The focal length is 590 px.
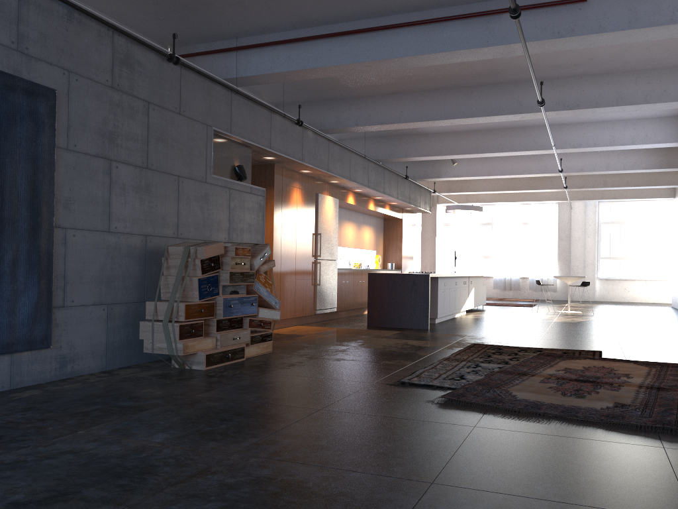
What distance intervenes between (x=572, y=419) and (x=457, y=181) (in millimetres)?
14772

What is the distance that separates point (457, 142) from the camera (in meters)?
12.4

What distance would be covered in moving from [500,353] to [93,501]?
214 inches

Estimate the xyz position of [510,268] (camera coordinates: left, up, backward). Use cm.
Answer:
(-573, -6, -2297)

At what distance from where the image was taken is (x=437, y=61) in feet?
22.6

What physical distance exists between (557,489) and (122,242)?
4697 mm

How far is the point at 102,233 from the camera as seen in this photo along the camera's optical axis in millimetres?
5580

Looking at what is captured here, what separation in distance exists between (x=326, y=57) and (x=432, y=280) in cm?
532

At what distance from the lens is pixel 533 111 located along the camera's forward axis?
9021 mm

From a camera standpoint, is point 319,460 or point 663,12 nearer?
point 319,460

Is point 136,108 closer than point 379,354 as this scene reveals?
Yes

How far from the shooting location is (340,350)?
7276 mm

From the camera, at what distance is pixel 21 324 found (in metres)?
4.75

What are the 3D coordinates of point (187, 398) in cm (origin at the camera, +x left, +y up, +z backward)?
(135, -100, -448)

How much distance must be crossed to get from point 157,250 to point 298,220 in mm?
4246

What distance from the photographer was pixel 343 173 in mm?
11001

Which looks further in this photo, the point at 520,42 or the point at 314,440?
the point at 520,42

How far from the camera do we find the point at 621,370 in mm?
5957

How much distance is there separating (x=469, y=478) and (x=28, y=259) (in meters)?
3.94

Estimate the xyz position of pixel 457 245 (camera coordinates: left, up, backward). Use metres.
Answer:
(-3.81, 0.88, -23.81)

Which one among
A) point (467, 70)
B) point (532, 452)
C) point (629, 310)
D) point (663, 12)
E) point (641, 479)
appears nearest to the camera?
point (641, 479)

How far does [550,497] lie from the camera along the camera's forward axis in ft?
8.61

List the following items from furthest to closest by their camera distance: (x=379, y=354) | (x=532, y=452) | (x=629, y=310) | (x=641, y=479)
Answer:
(x=629, y=310)
(x=379, y=354)
(x=532, y=452)
(x=641, y=479)
